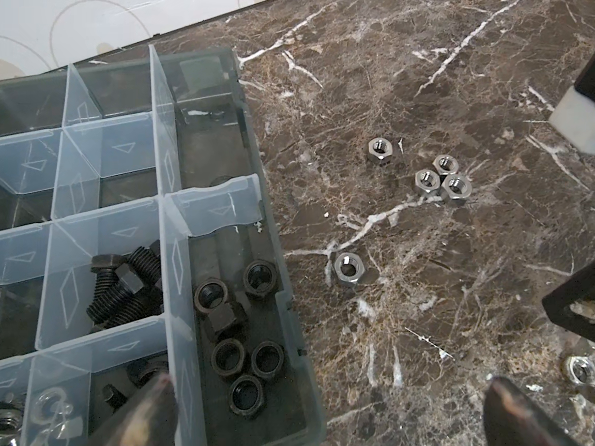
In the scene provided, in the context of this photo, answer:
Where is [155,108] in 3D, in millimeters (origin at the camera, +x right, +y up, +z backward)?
(-102, 79, -261)

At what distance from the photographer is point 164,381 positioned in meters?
0.10

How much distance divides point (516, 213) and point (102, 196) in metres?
0.34

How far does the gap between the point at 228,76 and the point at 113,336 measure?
0.752 ft

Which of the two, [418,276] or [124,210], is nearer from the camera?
[124,210]

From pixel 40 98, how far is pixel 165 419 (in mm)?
318

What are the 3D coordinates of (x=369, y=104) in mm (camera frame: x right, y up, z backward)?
(76, 115, -346)

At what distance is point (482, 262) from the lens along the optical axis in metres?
0.26

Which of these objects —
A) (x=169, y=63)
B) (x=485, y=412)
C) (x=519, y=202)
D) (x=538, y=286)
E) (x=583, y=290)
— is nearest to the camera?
(x=485, y=412)

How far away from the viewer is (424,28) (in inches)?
15.92

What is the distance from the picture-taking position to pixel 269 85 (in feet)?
1.19

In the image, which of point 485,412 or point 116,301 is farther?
point 116,301

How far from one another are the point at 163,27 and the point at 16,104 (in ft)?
0.65

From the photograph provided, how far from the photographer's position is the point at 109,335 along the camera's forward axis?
0.630 feet

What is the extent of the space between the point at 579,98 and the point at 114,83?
34.2 cm

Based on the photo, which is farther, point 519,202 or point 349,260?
point 519,202

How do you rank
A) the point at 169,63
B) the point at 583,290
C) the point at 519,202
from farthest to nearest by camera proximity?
the point at 169,63, the point at 519,202, the point at 583,290

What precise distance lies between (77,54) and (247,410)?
41.2 cm

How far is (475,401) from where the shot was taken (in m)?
0.22

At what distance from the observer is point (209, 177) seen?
0.31m

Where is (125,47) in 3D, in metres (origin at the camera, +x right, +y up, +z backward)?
(-0.207, 0.202, -0.433)

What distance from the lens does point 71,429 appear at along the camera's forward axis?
0.20m

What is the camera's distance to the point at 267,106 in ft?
1.14
